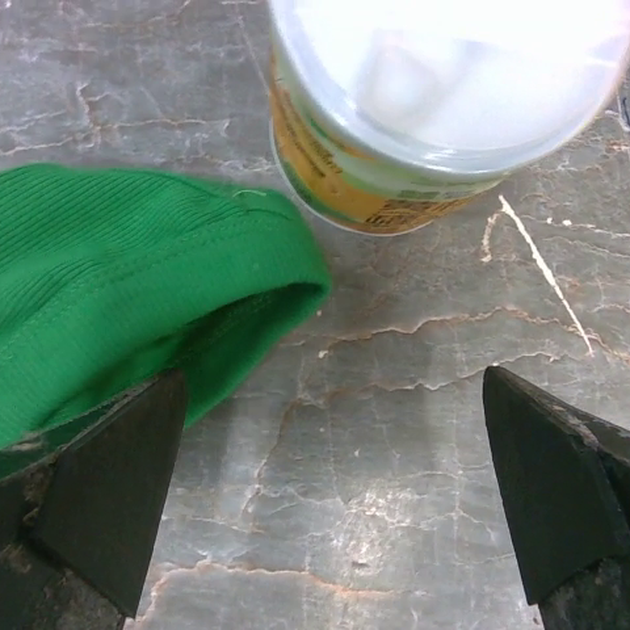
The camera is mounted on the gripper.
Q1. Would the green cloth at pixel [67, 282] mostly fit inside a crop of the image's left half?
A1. yes

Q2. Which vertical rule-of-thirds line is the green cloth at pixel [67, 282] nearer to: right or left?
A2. left

